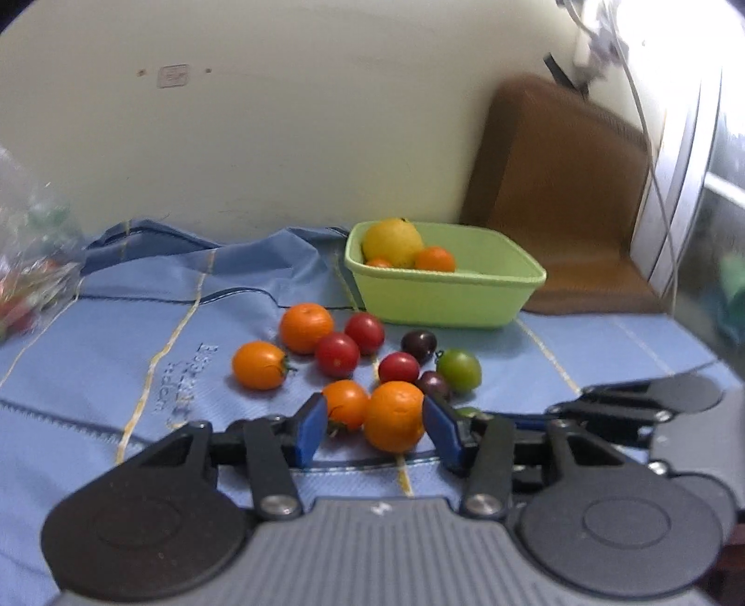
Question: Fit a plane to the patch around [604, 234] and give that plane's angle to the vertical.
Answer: 2 degrees

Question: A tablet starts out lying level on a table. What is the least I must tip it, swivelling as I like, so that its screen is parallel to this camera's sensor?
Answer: 61 degrees

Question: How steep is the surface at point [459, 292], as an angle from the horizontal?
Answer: 73 degrees

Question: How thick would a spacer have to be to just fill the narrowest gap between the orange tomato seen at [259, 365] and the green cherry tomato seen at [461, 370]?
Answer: 94mm

